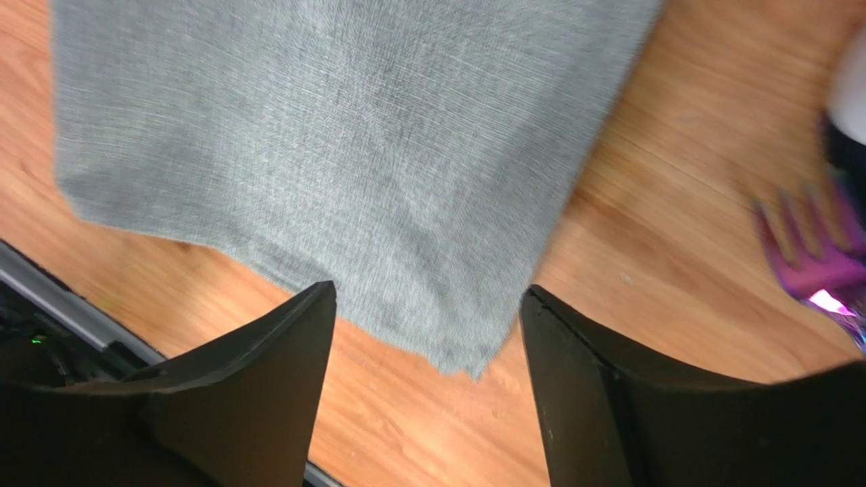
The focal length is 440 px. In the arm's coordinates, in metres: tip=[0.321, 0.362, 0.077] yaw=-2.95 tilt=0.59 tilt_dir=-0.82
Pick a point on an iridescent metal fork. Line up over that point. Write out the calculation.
Iridescent metal fork: at (822, 279)
Spot straight below the gripper: (467, 237)
Offset right in the image ≈ 0.129 m
Offset up in the image ≈ 0.003 m
Image right, in the arm's axes = (cos(yaw), sin(yaw)) = (cos(-2.95), sin(-2.95)) = (-0.982, -0.190)
Image up, in the arm's axes = (-sin(yaw), cos(yaw)) = (0.190, -0.982)
Move = offset right · image right + offset up · image up = 0.129 · (-0.982, -0.190) + 0.003 · (0.190, -0.982) = (-0.126, -0.027) m
New position = tip + move = (0.321, 0.362) + (-0.126, -0.027) = (0.195, 0.335) m
Length of the move = √((-0.126)² + (-0.027)²) = 0.129 m
Lined up already (within 0.02 m)? 0.129 ≥ 0.02, so no
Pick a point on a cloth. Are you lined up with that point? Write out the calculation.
Cloth: at (344, 139)
Spot straight below the gripper: (467, 237)
Offset right in the image ≈ -0.058 m
Offset up in the image ≈ 0.041 m
Image right, in the arm's axes = (cos(yaw), sin(yaw)) = (cos(-2.95), sin(-2.95)) = (-0.982, -0.190)
Image up, in the arm's axes = (-sin(yaw), cos(yaw)) = (0.190, -0.982)
Move = offset right · image right + offset up · image up = -0.058 · (-0.982, -0.190) + 0.041 · (0.190, -0.982) = (0.065, -0.029) m
New position = tip + move = (0.321, 0.362) + (0.065, -0.029) = (0.386, 0.333) m
Length of the move = √(0.065² + (-0.029)²) = 0.071 m
Lined up (within 0.02 m)? 0.071 ≥ 0.02, so no
